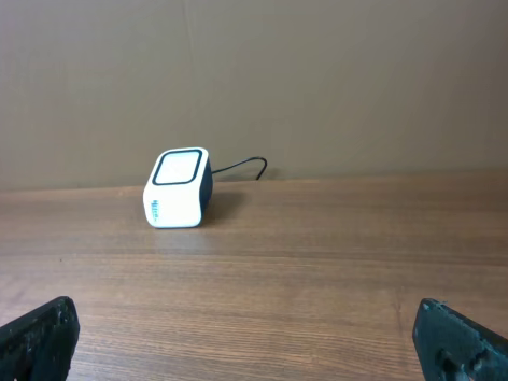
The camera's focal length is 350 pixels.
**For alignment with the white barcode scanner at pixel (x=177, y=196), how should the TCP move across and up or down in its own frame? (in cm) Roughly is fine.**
left: 10 cm, then down: 15 cm

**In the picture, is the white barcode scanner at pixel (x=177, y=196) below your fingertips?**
no

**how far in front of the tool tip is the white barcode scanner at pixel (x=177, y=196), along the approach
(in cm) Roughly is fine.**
about 39 cm

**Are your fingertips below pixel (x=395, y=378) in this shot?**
no

